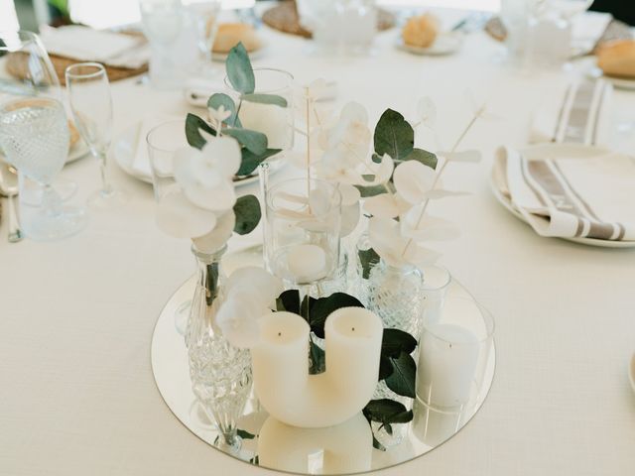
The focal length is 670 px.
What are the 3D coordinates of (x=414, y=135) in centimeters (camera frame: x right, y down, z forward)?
(9, -10, 65)

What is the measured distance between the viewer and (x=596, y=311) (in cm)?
83

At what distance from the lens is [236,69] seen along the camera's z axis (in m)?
0.62

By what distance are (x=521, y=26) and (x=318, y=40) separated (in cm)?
48

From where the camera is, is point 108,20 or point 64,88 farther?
point 108,20

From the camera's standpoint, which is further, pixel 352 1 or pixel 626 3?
pixel 626 3

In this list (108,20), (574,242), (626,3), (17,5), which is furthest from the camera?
(108,20)

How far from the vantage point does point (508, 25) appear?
1566 millimetres

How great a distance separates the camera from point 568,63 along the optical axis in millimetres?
1578

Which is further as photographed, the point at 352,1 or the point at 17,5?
the point at 17,5

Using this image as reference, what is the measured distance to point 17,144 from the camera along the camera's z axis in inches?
35.4

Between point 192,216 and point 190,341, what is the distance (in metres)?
0.21

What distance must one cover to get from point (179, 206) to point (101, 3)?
3.14 m

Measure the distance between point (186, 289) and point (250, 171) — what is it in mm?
300

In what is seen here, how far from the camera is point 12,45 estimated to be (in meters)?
0.97

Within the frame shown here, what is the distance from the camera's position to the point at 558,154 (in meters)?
1.16

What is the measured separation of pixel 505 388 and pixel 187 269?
440mm

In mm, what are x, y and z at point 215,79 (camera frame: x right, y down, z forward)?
(-221, -344, 1449)

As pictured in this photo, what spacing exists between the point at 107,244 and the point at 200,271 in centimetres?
35

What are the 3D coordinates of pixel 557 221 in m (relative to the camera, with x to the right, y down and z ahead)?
(0.33, -0.02, 0.92)

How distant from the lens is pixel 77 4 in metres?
3.27

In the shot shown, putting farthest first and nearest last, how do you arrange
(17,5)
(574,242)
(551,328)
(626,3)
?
1. (17,5)
2. (626,3)
3. (574,242)
4. (551,328)

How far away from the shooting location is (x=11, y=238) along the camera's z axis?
0.95m
